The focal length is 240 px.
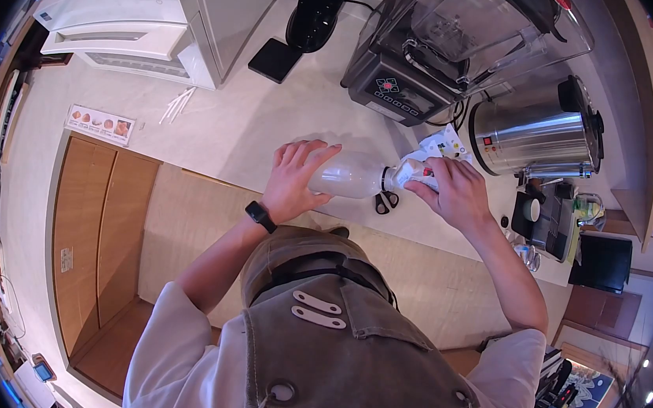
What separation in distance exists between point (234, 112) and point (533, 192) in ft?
2.610

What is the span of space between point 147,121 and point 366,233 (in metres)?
1.360

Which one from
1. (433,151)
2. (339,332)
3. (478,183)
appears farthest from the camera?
(433,151)

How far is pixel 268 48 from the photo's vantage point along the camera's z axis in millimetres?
507

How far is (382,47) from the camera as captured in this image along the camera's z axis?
34.8 centimetres

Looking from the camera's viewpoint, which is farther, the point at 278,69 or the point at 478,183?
the point at 278,69

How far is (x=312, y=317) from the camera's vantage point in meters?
0.249

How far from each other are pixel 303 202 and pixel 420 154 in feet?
0.945

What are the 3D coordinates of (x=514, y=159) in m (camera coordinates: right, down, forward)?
(0.552, -0.134, 0.545)

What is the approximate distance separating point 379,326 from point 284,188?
25.8cm

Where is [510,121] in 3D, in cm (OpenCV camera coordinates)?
(50.0, -23.0, 49.0)

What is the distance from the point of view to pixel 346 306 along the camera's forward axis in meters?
0.300

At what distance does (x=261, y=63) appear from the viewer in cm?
52.1

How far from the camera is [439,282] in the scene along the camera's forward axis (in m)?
1.726

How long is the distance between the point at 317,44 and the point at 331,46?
0.037 m

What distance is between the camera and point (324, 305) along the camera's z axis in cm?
28.3

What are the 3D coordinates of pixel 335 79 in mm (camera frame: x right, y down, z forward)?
(20, -308, 540)

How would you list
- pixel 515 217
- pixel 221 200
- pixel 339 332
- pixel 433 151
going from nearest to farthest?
pixel 339 332 → pixel 433 151 → pixel 515 217 → pixel 221 200

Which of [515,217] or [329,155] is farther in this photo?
[515,217]

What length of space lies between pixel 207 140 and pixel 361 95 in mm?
346

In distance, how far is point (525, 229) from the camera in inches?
28.42

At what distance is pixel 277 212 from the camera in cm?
40.0

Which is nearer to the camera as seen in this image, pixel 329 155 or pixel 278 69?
pixel 329 155
